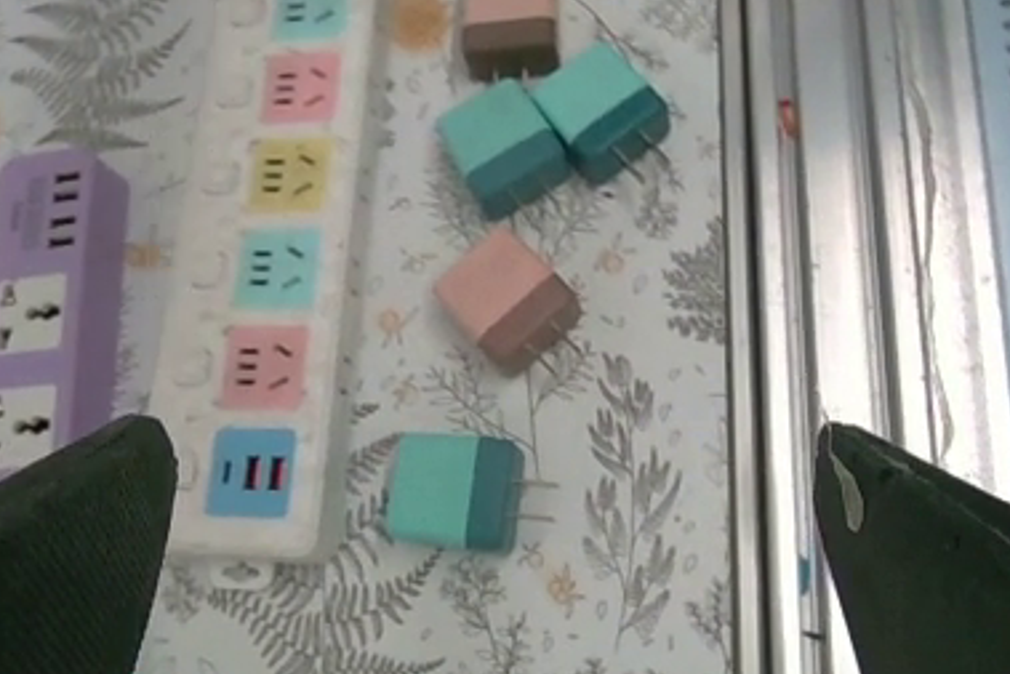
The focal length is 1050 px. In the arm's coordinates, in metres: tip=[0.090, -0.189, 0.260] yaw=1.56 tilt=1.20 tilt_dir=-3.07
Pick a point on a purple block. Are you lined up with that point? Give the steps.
Purple block: pixel (43, 382)
Where the gripper would land if it went straight down: (640, 573)
Gap right in the picture ≈ -0.240 m
Gap up in the picture ≈ 0.077 m
Picture right, in the arm's axes = (cos(yaw), sin(yaw)) = (cos(1.56), sin(1.56)) = (0.011, 1.000)
Picture up, in the arm's axes = (-sin(yaw), cos(yaw)) = (-1.000, 0.011)
Move = gap right × picture right + gap up × picture up = -0.240 × (0.011, 1.000) + 0.077 × (-1.000, 0.011) = (-0.080, -0.239) m
Target = tip + move = (0.090, -0.189) + (-0.080, -0.239) = (0.010, -0.428) m
Distance to move = √((-0.080)² + (-0.239)²) = 0.252 m
Lined up (within 0.02 m)? 0.252 ≥ 0.02, so no
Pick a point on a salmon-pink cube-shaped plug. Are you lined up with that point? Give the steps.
Salmon-pink cube-shaped plug: pixel (505, 297)
Where the gripper would land if it went straight down: (640, 573)
Gap right in the picture ≈ -0.045 m
Gap up in the picture ≈ 0.104 m
Picture right, in the arm's axes = (cos(yaw), sin(yaw)) = (cos(1.56), sin(1.56)) = (0.011, 1.000)
Picture up, in the arm's axes = (-sin(yaw), cos(yaw)) = (-1.000, 0.011)
Move = gap right × picture right + gap up × picture up = -0.045 × (0.011, 1.000) + 0.104 × (-1.000, 0.011) = (-0.104, -0.044) m
Target = tip + move = (0.090, -0.189) + (-0.104, -0.044) = (-0.014, -0.233) m
Distance to move = √((-0.104)² + (-0.044)²) = 0.113 m
Lined up (within 0.02 m)? 0.113 ≥ 0.02, so no
